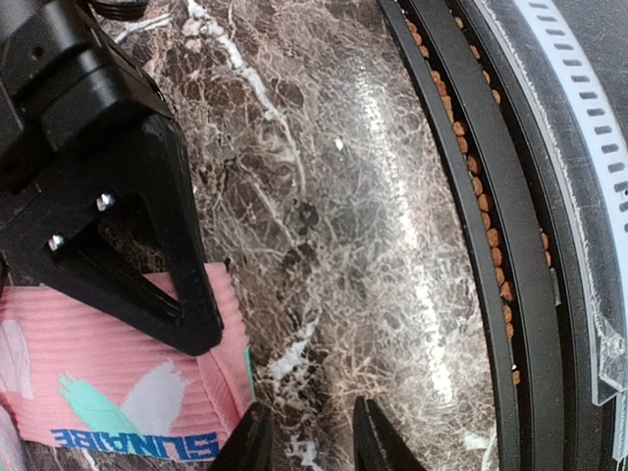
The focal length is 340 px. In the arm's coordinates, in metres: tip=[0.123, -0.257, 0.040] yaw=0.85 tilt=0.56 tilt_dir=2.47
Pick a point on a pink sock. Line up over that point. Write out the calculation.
Pink sock: pixel (88, 383)
Spot straight below the gripper: (315, 384)
Error right in the image: about -0.099 m
Error up in the image: about -0.004 m
Image right, in the arm's axes = (cos(yaw), sin(yaw)) = (cos(0.85), sin(0.85)) = (0.660, 0.751)
Image up, in the arm's axes = (-sin(yaw), cos(yaw)) = (-0.751, 0.660)
Move = error right * image right + error up * image up = -0.099 * (0.660, 0.751) + (-0.004) * (-0.751, 0.660) = (-0.062, -0.077) m
Target = tip + move = (0.123, -0.257) + (-0.062, -0.077) = (0.061, -0.334) m
Length of the move = sqrt((-0.062)^2 + (-0.077)^2) = 0.099 m
Lined up to begin with (within 0.02 m)? 0.099 >= 0.02, so no
